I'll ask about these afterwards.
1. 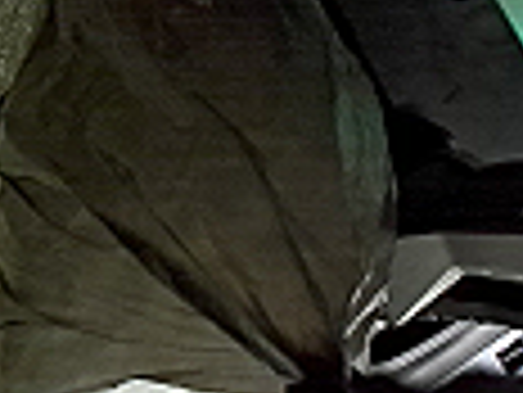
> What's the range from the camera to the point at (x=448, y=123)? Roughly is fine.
512 mm
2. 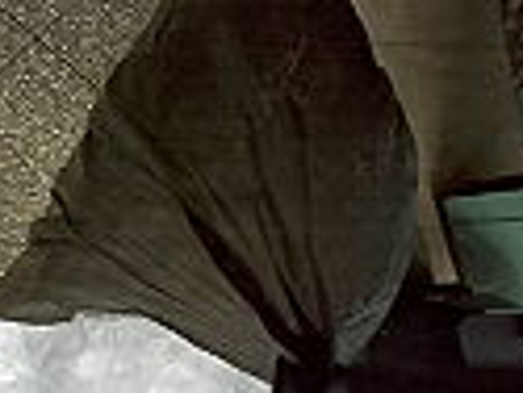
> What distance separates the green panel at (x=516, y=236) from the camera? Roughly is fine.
879 mm
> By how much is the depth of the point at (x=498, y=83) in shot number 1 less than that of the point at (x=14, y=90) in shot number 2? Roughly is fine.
246 mm
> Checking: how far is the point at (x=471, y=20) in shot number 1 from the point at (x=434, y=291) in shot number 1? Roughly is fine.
432 mm
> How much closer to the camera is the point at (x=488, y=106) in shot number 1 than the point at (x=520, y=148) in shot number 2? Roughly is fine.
707 mm
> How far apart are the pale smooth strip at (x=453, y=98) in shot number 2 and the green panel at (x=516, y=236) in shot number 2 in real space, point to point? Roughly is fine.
486 mm
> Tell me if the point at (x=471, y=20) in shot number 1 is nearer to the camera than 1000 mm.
Yes
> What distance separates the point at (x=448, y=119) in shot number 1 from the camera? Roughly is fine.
513 mm
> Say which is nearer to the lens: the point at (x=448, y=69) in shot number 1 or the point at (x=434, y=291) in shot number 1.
The point at (x=434, y=291) in shot number 1
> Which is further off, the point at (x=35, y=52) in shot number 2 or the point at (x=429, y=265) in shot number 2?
The point at (x=429, y=265) in shot number 2
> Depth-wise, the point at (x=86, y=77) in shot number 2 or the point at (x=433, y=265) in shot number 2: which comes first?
The point at (x=86, y=77) in shot number 2
